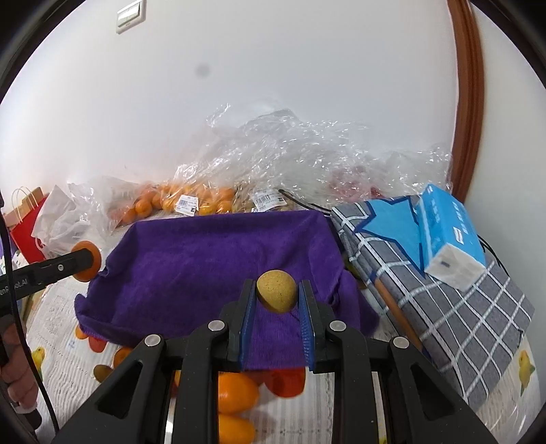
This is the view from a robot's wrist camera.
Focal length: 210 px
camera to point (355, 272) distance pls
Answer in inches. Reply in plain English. The z-distance from the camera to point (355, 272) is 10.3 inches.
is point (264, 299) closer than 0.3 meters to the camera Yes.
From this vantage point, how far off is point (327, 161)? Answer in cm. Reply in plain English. The distance from the camera to point (327, 161) is 39.3 centimeters.
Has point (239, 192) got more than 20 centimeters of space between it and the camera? Yes.
